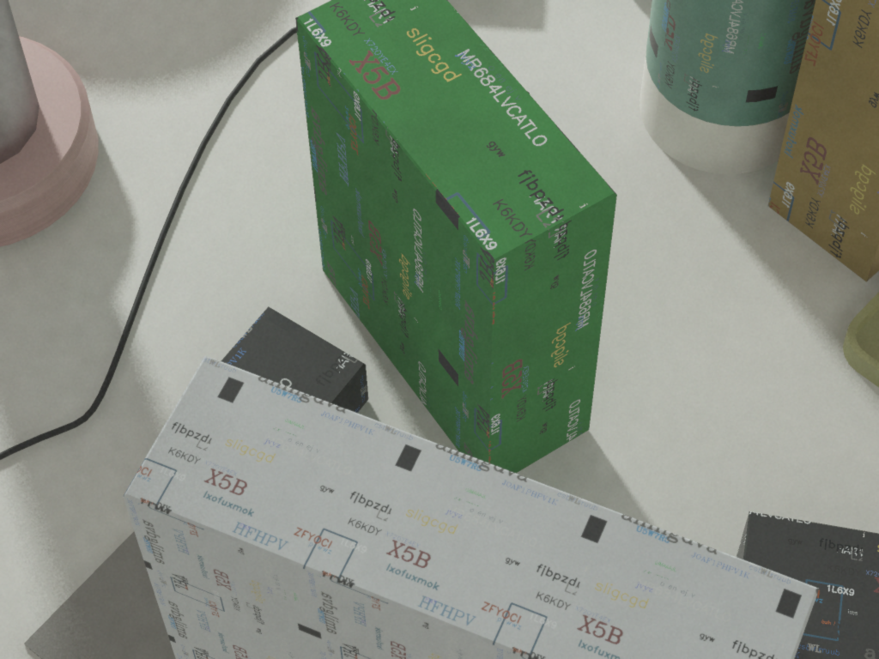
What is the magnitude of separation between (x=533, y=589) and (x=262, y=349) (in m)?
0.39

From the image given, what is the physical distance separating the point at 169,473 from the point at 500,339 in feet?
0.84

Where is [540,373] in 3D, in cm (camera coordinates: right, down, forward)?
(4.4, 1.9, 83.5)

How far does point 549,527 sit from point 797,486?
378mm

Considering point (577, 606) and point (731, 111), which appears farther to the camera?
point (731, 111)

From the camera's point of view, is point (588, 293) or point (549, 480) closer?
point (588, 293)

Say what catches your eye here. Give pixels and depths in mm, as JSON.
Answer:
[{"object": "box", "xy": [457, 223], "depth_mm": 751}]

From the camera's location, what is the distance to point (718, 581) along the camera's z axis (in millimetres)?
536

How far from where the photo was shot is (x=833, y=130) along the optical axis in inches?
35.42

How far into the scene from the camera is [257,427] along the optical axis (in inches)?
22.17

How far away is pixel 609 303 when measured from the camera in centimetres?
95.2

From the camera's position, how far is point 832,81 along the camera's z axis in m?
0.88

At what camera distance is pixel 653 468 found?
0.90 m

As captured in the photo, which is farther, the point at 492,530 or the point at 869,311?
the point at 869,311

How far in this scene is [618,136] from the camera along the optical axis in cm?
100.7

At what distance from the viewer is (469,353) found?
820 millimetres

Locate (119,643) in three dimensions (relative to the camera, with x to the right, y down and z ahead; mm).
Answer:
(-143, 140, 857)

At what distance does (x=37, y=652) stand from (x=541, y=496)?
1.249ft
